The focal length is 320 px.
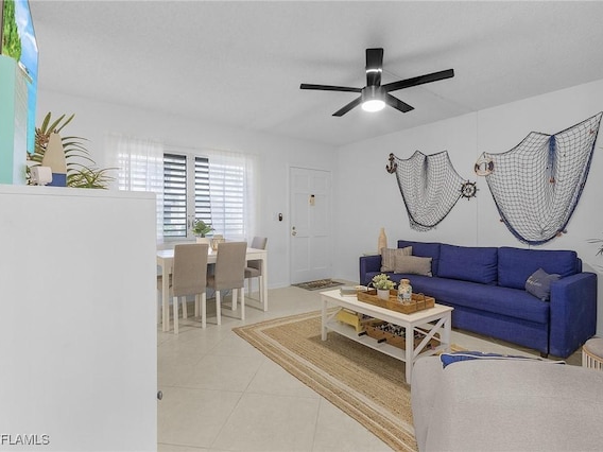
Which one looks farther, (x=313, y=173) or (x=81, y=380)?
(x=313, y=173)

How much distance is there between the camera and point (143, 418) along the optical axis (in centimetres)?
92

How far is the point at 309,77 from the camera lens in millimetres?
3156

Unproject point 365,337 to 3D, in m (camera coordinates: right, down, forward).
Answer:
(0.56, 0.96, 2.70)

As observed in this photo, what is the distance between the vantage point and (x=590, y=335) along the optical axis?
2868 mm

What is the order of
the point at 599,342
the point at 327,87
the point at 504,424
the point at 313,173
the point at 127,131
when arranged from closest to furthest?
1. the point at 504,424
2. the point at 599,342
3. the point at 327,87
4. the point at 127,131
5. the point at 313,173

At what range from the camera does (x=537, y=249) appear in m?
3.45

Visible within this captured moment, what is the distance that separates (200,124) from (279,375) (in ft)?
12.0

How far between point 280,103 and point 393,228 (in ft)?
8.70

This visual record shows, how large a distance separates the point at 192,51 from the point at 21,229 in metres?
2.44

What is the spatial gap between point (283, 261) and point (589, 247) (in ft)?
13.4

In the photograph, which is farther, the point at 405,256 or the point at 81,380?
the point at 405,256

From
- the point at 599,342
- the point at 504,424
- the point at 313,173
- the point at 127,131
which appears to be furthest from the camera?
the point at 313,173

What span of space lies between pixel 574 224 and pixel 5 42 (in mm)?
4466

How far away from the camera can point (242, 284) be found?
12.3 ft

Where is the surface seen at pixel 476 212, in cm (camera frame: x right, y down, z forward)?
(231, -18, 408)

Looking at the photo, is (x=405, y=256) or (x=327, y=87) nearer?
(x=327, y=87)

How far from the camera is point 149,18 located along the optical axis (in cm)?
228

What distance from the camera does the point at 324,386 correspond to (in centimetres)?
223

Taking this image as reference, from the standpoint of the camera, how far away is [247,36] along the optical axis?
2460mm

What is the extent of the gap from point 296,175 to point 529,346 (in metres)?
4.12

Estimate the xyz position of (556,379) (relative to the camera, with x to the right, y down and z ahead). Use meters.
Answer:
(0.66, 0.39, 0.78)

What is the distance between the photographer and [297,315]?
3.86 metres
